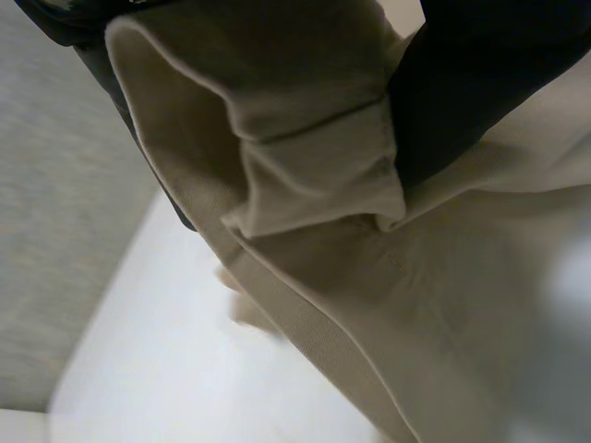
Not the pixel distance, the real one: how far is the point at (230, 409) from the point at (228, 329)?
0.083 metres

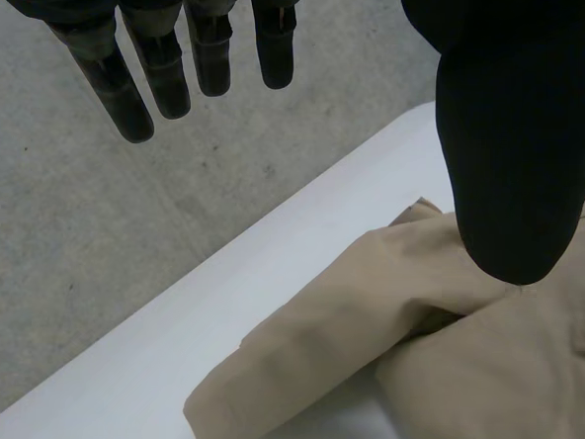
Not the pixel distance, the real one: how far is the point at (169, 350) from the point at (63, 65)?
0.475 metres

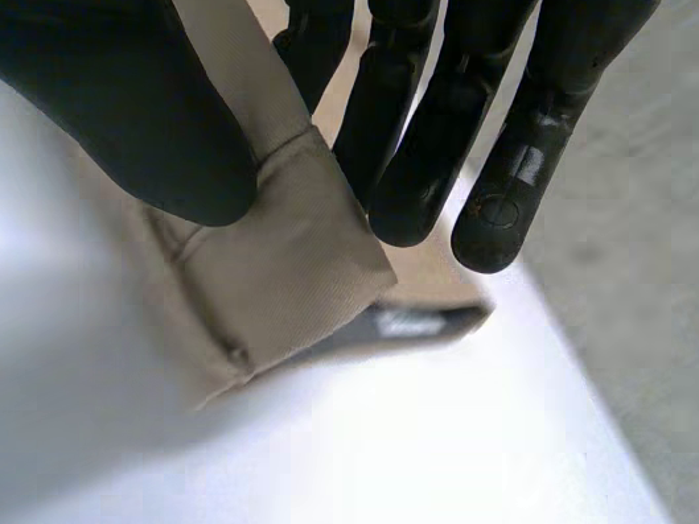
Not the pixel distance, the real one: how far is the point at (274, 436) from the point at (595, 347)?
0.486 metres

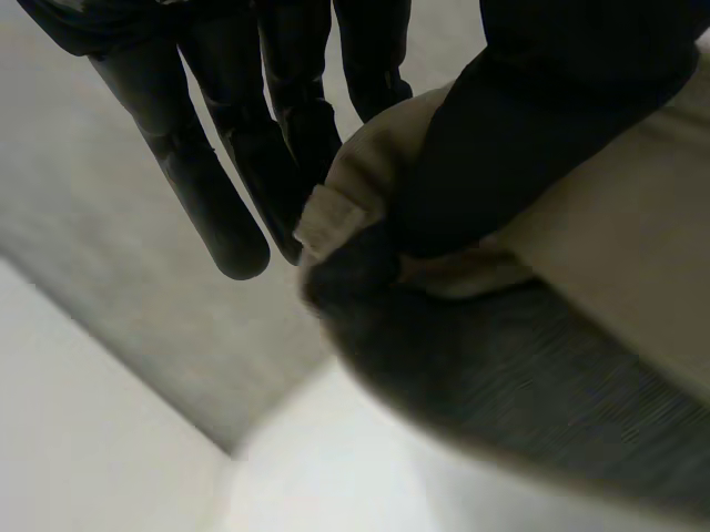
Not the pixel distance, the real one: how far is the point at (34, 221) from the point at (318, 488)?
0.497 metres

